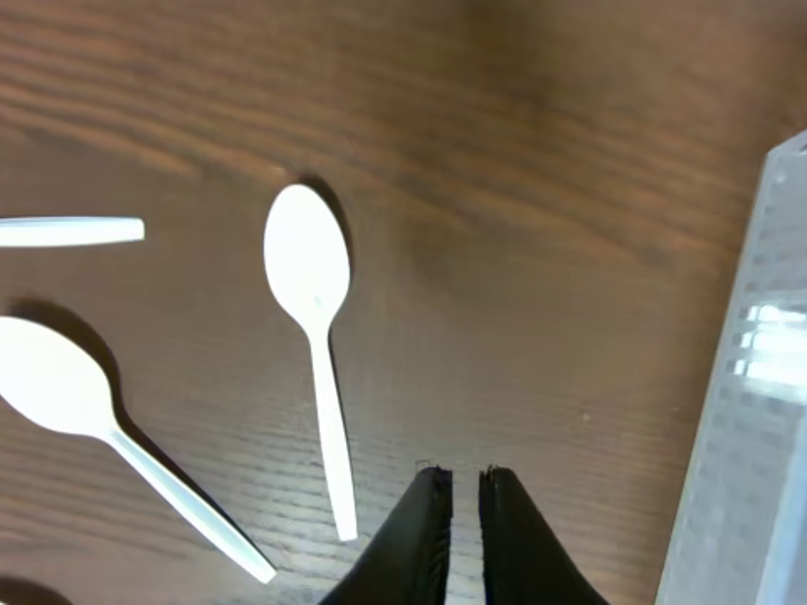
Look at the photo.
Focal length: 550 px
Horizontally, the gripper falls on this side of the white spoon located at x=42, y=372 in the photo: right
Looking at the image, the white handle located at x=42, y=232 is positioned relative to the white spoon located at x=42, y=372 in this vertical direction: up.
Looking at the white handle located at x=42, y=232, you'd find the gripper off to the right in this shot.
